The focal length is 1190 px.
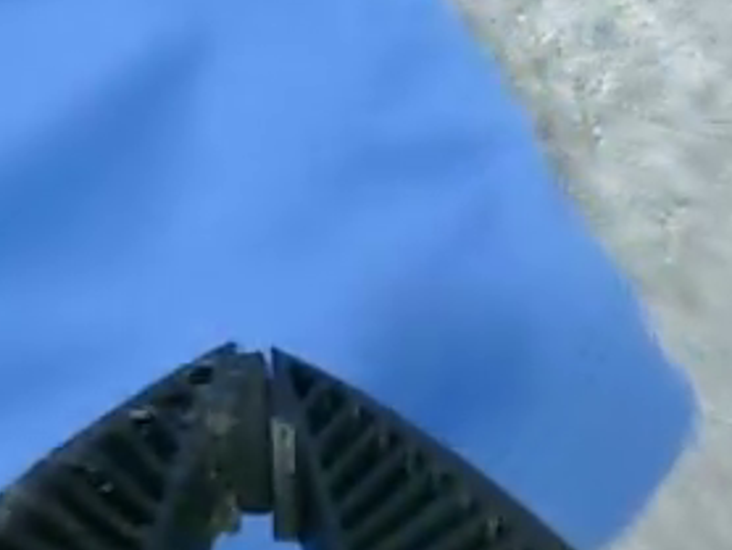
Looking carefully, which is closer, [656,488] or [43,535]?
[43,535]

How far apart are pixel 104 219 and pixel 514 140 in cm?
6.8

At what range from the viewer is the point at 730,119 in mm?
206

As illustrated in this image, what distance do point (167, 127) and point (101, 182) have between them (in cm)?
1.3

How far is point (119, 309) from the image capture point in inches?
7.43

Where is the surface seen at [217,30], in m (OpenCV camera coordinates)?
(-0.022, -0.037, 0.179)

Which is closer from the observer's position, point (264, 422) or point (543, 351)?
point (264, 422)

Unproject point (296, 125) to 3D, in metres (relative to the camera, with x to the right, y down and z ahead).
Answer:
(-0.011, -0.024, 0.187)

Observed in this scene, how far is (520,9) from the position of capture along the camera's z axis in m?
0.190

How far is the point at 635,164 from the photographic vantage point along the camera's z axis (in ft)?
0.671

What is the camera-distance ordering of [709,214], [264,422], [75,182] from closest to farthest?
[264,422]
[75,182]
[709,214]

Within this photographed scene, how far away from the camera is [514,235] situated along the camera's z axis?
203 millimetres

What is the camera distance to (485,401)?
21.2 centimetres

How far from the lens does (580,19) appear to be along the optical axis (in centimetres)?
19.3

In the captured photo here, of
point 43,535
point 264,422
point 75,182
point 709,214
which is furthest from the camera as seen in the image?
point 709,214

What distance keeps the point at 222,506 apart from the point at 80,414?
75mm

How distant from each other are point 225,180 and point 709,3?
0.085 meters

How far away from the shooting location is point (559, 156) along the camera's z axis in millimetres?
200

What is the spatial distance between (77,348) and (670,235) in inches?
4.06

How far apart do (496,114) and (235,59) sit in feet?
0.145

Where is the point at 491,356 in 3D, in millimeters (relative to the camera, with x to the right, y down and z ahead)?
(22, 14, 209)

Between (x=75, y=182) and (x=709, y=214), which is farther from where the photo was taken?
(x=709, y=214)

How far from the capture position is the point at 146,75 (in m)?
0.178
